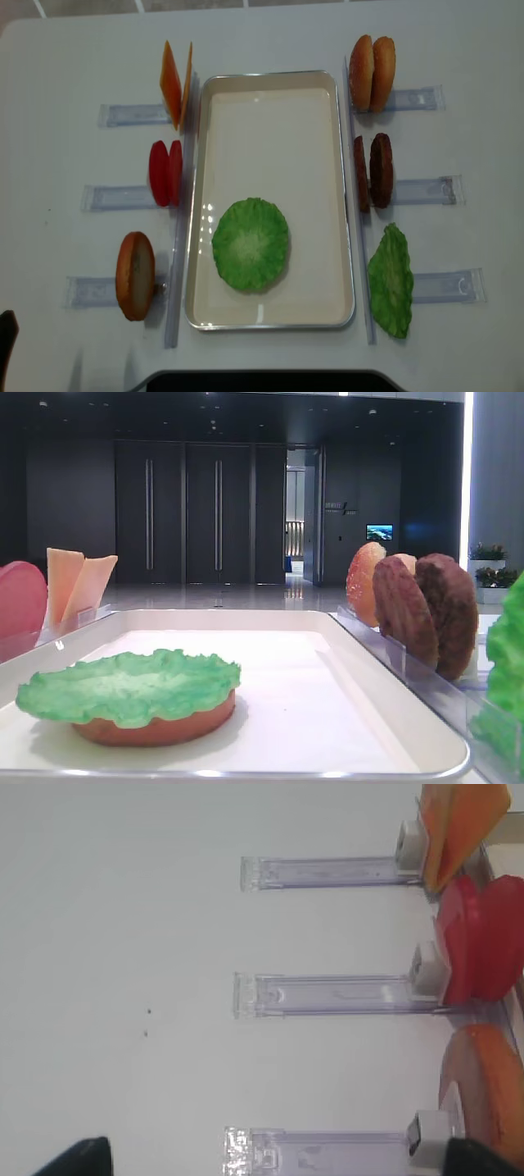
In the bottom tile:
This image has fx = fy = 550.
[request] What forward distance along the gripper's pointing direction separates the fingertips from the tomato slices at (x=487, y=937)?
[reply] About 23.3 cm along the axis.
[request] Tell the distance of the fingers tips to the cheese at (x=461, y=818).
[reply] approx 37.8 cm
[request] Does reaching the tomato slices at (x=487, y=937) mean moving the hand left or right?
[reply] From what I can see, right.
